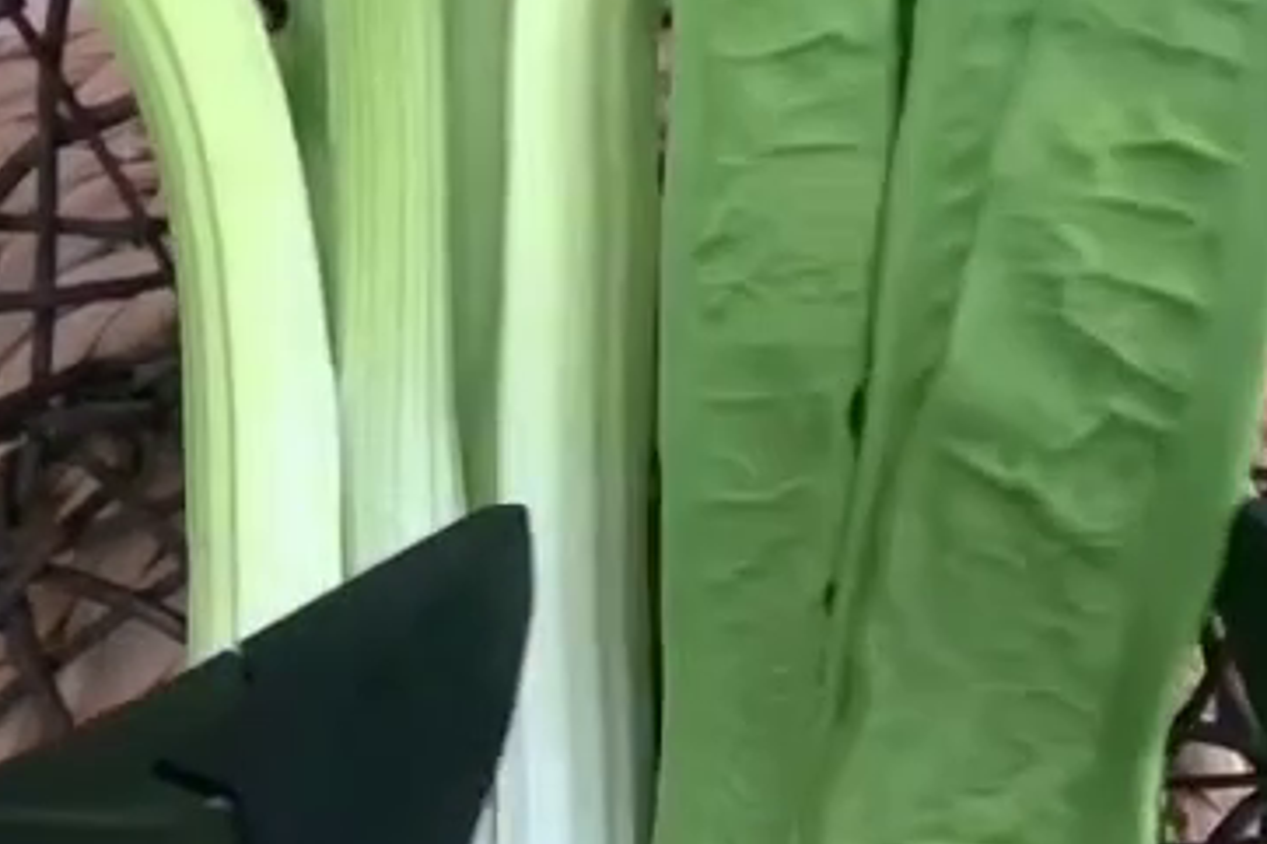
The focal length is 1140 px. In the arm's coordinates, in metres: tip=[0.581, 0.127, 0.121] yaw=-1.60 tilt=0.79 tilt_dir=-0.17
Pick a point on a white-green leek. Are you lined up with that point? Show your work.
White-green leek: at (344, 274)
Going straight down, the gripper lands at: (910, 576)
Gap right in the picture ≈ -0.059 m
Gap up in the picture ≈ 0.033 m
Picture right, in the arm's axes = (cos(yaw), sin(yaw)) = (cos(-1.60), sin(-1.60)) = (-0.029, -1.000)
Picture up, in the arm's axes = (-sin(yaw), cos(yaw)) = (1.000, -0.029)
Move = gap right * picture right + gap up * picture up = -0.059 * (-0.029, -1.000) + 0.033 * (1.000, -0.029) = (0.035, 0.058) m
Goal = tip + move = (0.581, 0.127) + (0.035, 0.058) = (0.616, 0.185) m
Length of the move = sqrt(0.035^2 + 0.058^2) = 0.068 m
Lined up (within 0.02 m)? 0.068 >= 0.02, so no
